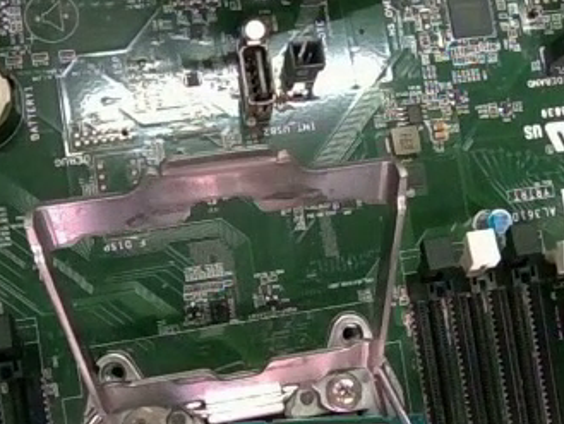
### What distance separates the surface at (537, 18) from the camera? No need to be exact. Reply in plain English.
Seen from the camera, the surface at (537, 18) lies at a depth of 180 millimetres.

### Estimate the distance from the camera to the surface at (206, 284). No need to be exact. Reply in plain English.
The surface at (206, 284) lies at roughly 161 millimetres from the camera.

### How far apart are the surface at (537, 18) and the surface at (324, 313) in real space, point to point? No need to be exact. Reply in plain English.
The straight-line distance between the surface at (537, 18) and the surface at (324, 313) is 95 millimetres.

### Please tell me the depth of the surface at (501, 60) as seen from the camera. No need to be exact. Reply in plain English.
The surface at (501, 60) has a depth from the camera of 177 millimetres.

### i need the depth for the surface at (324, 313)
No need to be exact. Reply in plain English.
The distance from the camera to the surface at (324, 313) is 162 millimetres.

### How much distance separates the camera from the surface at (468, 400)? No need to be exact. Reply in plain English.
From the viewpoint of this photo, the surface at (468, 400) is 158 millimetres away.

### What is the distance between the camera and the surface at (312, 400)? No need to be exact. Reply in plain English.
Along the camera's viewing axis, the surface at (312, 400) is 153 millimetres out.

